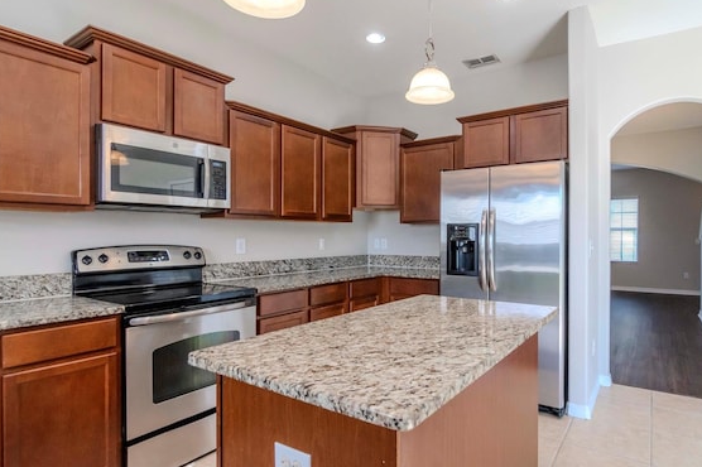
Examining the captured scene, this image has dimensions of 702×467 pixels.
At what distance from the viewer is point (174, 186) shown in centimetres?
258

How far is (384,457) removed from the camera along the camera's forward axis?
2.93ft

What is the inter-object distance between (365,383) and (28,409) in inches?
66.6

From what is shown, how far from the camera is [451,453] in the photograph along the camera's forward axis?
1132mm

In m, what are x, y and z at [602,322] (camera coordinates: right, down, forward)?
(2.23, 0.79, 3.71)

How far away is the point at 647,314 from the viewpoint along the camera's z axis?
6656mm

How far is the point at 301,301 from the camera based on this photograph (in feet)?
10.5

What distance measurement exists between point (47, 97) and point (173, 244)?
1195mm

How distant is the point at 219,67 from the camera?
3322mm

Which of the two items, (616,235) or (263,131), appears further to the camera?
(616,235)

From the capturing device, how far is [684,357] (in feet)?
14.2

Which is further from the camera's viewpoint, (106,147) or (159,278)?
(159,278)

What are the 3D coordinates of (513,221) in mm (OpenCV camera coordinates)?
(1210, -90, 3129)

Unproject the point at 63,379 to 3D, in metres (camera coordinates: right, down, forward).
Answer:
(-1.29, 0.65, 1.91)

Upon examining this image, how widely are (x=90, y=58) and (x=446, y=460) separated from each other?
246 cm

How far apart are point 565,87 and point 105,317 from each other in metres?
3.95

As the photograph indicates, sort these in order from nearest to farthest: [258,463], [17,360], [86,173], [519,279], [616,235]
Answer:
[258,463] → [17,360] → [86,173] → [519,279] → [616,235]

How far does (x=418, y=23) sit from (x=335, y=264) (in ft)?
7.83

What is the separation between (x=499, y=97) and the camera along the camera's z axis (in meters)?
4.12

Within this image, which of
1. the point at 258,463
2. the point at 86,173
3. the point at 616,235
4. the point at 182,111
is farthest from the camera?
the point at 616,235

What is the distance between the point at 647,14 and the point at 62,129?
384cm

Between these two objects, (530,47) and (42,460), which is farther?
(530,47)

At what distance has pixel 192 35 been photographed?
123 inches
